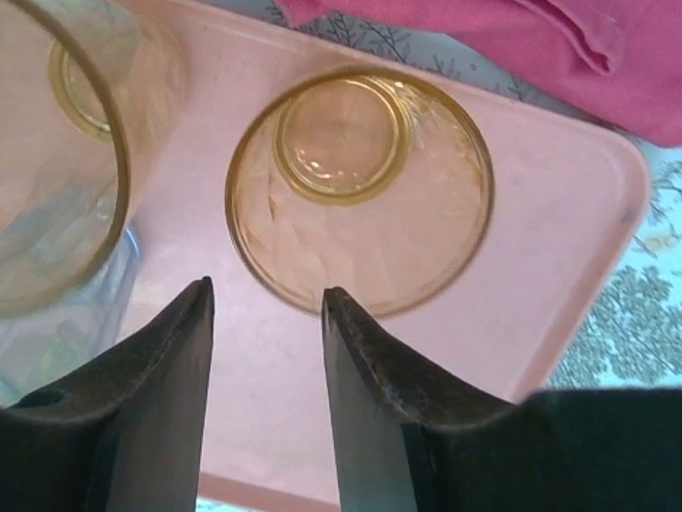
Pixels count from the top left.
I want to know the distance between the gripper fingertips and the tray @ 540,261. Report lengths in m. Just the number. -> 0.188
